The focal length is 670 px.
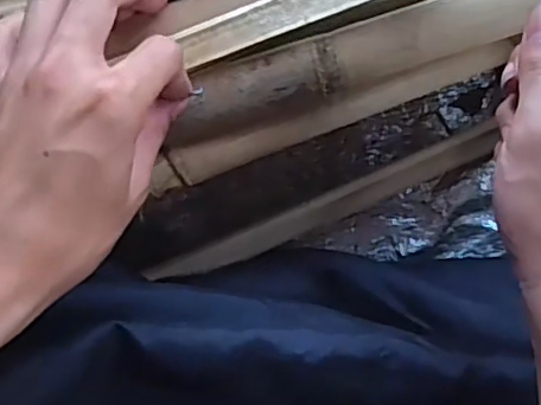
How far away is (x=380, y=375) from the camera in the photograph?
0.340 metres

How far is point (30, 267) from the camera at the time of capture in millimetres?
265

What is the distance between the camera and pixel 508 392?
1.095 ft

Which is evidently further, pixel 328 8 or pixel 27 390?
pixel 328 8

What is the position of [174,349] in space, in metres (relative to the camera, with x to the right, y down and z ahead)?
(-0.044, 0.070, 0.330)

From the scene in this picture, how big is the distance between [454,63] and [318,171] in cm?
14.1

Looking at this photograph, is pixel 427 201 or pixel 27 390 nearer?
pixel 27 390

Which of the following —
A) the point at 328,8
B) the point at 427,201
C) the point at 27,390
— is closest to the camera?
the point at 27,390

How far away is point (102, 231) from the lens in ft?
0.926

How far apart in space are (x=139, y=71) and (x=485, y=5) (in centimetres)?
18.7

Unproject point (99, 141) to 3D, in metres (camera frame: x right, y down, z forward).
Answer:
(-0.066, -0.024, 0.267)

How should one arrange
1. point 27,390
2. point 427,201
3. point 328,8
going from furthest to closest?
point 427,201
point 328,8
point 27,390

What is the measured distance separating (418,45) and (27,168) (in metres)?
0.203

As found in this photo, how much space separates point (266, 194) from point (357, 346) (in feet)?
0.544

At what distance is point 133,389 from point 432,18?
0.780 ft

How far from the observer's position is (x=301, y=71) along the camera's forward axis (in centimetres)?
34.8

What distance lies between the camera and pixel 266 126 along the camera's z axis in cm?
36.8

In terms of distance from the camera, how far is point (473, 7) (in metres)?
0.343

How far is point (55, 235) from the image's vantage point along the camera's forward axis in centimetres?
26.9

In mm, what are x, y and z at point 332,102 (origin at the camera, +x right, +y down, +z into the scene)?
(35, -56, 366)

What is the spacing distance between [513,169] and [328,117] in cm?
12.9

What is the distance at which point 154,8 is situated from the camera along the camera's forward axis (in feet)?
1.097
